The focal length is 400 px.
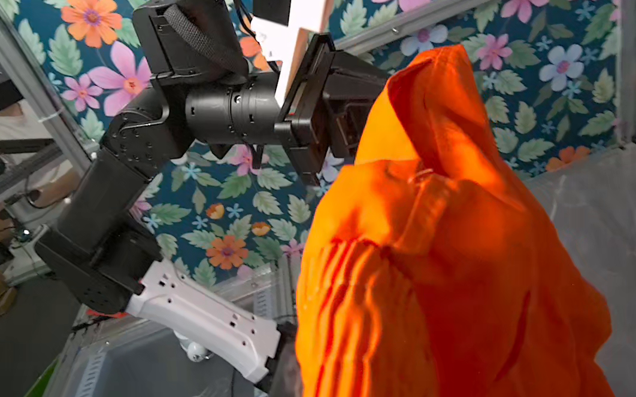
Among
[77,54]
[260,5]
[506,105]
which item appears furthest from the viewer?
[506,105]

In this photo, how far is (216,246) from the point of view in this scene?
882mm

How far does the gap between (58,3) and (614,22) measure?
0.98 meters

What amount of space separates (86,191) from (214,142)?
142 mm

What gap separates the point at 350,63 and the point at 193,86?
0.14 meters

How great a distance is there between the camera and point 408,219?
0.10 m

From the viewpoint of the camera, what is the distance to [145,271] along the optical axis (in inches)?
20.11

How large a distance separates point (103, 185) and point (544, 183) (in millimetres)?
793

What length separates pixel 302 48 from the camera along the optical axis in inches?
10.17

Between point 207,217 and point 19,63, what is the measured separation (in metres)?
0.42

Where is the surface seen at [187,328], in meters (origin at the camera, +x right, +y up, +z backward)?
(-0.165, -0.150, -0.532)

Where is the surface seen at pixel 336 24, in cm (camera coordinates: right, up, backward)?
(3.3, 28.7, -67.0)

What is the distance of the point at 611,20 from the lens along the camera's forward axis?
0.74 meters

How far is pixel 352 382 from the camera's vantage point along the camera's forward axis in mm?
74

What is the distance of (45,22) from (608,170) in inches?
40.60

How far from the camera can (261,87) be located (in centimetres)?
30.5

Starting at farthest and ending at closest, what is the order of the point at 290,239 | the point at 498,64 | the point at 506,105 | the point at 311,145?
1. the point at 290,239
2. the point at 506,105
3. the point at 498,64
4. the point at 311,145

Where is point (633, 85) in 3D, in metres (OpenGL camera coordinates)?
(0.626, 0.214, -0.793)

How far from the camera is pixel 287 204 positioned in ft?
2.83

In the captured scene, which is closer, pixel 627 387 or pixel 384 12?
pixel 627 387

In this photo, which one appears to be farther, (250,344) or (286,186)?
(286,186)

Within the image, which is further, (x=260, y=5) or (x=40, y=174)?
(x=40, y=174)

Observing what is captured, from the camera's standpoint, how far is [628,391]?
0.54m
